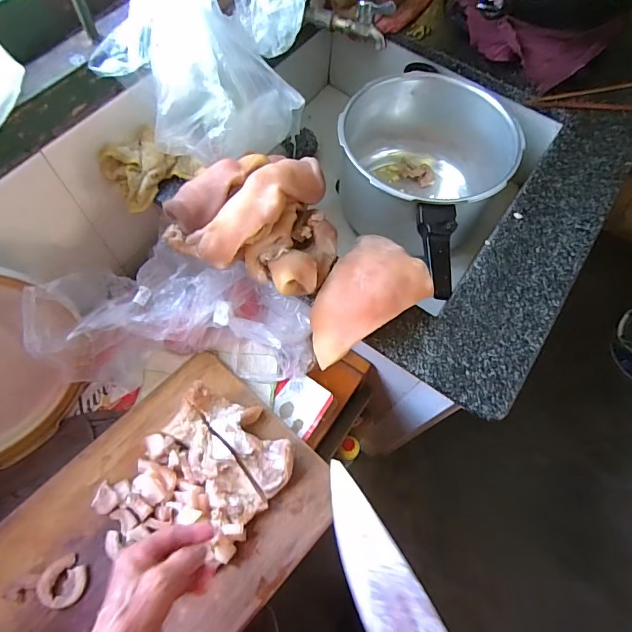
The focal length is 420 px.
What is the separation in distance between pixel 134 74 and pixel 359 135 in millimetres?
341

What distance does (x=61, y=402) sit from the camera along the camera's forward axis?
1.903 feet

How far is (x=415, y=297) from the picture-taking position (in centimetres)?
49.3

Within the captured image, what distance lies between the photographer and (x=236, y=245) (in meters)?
0.466

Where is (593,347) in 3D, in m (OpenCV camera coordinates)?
(0.864, 0.099, 1.318)

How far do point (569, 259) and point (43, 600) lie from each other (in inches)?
29.42

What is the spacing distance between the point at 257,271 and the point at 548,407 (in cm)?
114.8

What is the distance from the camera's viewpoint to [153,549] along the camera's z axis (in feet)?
1.222

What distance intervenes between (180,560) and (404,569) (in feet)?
0.665

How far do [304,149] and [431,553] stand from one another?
1.036 m

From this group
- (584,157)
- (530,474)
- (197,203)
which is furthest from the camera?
(530,474)

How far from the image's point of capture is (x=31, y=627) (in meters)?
0.459

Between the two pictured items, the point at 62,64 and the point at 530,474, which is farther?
the point at 530,474

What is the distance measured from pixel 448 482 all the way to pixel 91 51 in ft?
3.973

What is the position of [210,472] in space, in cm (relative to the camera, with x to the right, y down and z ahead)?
(-12.3, 18.3, 49.5)

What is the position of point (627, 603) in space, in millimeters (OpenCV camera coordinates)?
(823, 759, 1118)

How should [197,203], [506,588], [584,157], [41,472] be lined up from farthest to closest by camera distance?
[506,588], [584,157], [41,472], [197,203]

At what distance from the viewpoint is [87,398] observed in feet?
1.979

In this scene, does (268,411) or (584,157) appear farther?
(584,157)

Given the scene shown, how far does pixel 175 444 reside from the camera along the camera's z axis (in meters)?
0.535

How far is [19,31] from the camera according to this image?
1.488 feet

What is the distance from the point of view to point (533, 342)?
0.509 meters
